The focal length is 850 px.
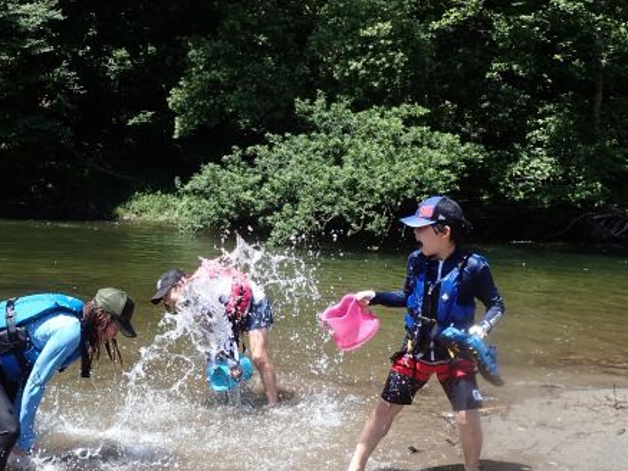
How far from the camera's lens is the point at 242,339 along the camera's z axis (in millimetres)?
7800

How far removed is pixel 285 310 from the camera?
1139 cm

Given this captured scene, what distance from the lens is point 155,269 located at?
1461 centimetres

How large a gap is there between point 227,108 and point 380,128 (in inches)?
195

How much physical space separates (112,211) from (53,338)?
21804 mm

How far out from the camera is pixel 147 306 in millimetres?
10912

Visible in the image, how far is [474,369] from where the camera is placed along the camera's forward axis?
208 inches

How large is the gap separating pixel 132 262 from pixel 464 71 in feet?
36.3

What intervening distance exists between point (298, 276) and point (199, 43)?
10.9 meters

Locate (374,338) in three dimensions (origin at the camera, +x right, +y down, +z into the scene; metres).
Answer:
(0.69, 1.19, 9.93)

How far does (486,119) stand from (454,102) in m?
0.94

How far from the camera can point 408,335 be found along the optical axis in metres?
5.46

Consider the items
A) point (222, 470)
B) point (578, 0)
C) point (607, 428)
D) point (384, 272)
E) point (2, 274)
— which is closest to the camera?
point (222, 470)

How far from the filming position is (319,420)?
695 cm

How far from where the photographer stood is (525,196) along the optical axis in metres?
21.0

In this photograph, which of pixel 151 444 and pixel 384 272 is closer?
pixel 151 444

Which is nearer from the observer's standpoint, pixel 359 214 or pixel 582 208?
pixel 359 214

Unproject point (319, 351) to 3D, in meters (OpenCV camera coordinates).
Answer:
(0.05, 1.26, 9.25)

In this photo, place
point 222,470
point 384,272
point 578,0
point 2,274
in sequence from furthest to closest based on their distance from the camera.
1. point 578,0
2. point 384,272
3. point 2,274
4. point 222,470

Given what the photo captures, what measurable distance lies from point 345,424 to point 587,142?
619 inches

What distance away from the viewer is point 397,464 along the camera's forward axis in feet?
19.5

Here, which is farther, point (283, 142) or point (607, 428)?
point (283, 142)

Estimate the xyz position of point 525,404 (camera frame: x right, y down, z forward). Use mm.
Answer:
(1810, 1459, 7524)
